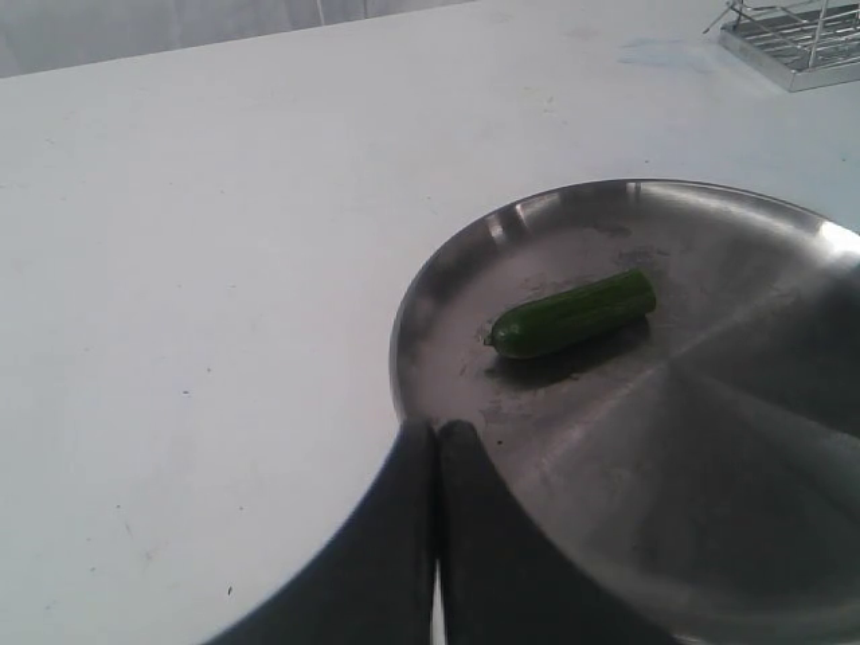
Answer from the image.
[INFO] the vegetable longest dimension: 9 cm
